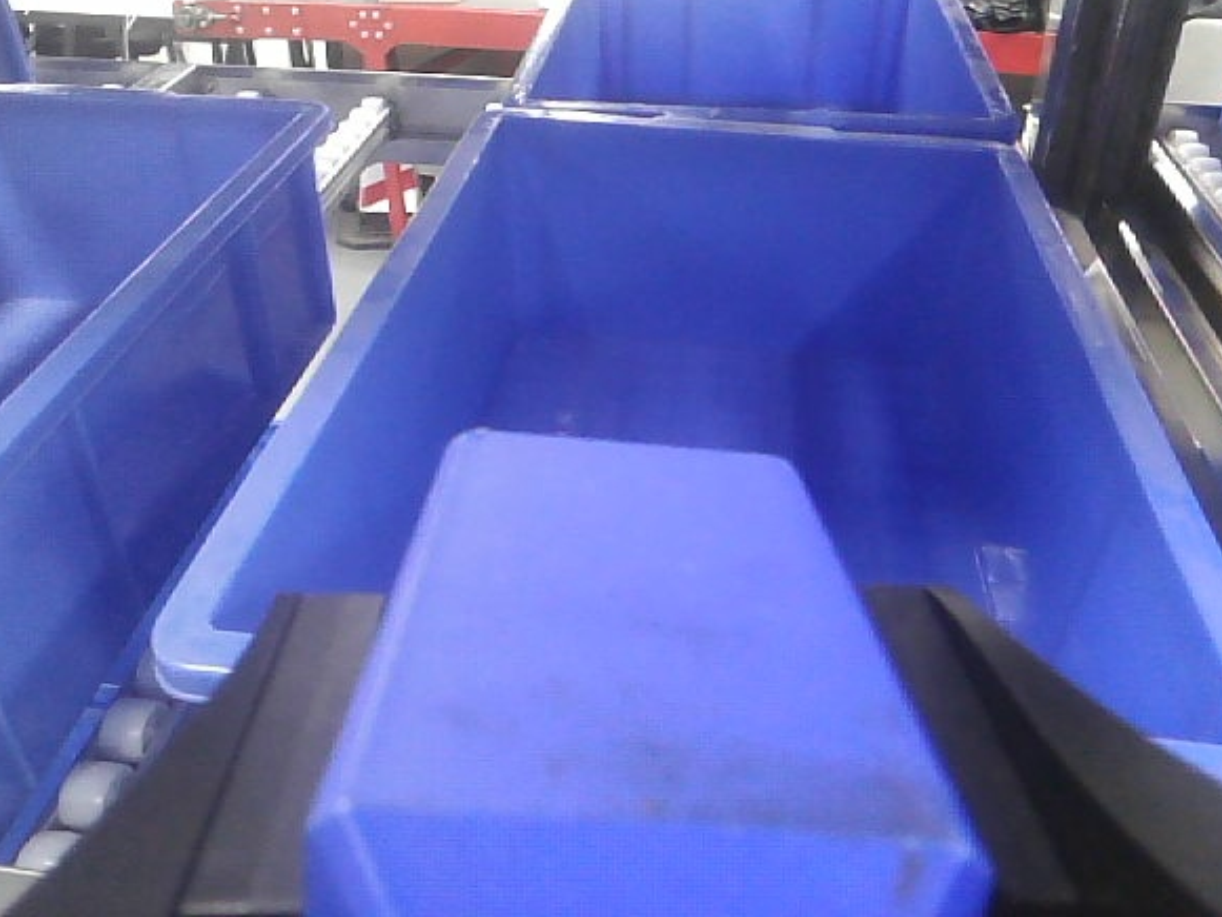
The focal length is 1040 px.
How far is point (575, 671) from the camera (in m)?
0.073
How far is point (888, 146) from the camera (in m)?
0.682
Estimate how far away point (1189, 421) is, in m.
0.783
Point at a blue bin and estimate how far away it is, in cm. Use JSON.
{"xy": [838, 34], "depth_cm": 108.3}
